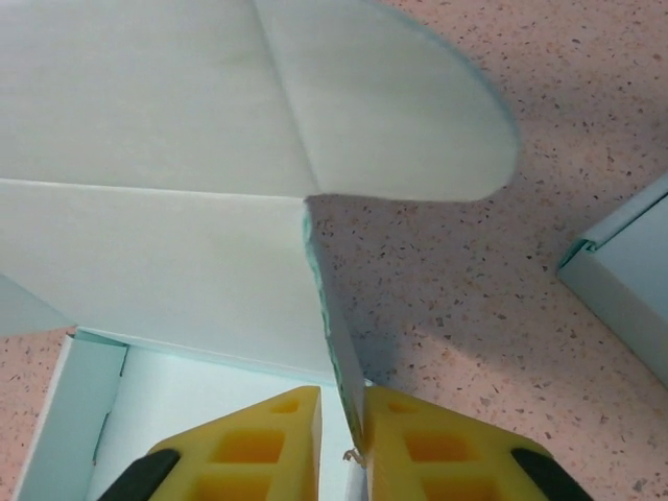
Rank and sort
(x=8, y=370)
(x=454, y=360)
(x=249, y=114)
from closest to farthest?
(x=249, y=114) < (x=454, y=360) < (x=8, y=370)

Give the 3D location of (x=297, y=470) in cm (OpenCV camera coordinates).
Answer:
(-0.5, 3.1, 5.8)

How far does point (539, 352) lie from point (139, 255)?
0.167m

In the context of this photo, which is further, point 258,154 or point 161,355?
point 161,355

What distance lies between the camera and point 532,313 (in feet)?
0.617

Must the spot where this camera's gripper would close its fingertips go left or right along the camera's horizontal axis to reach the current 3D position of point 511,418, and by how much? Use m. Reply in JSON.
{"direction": "right", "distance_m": 0.076}

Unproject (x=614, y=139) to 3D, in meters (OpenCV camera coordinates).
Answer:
(0.140, -0.058, 0.203)

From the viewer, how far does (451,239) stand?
0.208m

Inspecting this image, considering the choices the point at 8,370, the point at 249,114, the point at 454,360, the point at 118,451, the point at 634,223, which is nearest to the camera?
the point at 249,114

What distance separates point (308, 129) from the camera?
6.0cm

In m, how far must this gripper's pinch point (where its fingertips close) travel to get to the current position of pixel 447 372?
0.111

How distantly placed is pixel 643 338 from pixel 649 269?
0.031 meters

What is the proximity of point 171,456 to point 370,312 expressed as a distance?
0.151m

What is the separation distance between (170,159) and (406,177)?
0.140ft

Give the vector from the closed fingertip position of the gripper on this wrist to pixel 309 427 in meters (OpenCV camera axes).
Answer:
(-0.006, -0.005, -0.022)

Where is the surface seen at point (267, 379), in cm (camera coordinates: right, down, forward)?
(-3.4, 6.3, 20.7)

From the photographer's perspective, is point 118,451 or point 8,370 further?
point 8,370

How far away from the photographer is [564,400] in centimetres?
17.5

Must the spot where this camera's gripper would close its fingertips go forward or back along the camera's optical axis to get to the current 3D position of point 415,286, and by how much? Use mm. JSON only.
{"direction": "forward", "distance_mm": 112}

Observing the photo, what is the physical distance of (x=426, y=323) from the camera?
19.8 centimetres

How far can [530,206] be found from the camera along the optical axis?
0.203 metres

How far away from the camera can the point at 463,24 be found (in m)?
0.246

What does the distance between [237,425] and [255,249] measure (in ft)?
0.125

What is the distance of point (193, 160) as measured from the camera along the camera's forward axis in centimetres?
7.3

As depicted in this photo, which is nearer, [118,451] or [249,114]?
[249,114]

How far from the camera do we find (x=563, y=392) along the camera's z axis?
0.576ft

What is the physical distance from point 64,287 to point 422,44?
159 mm
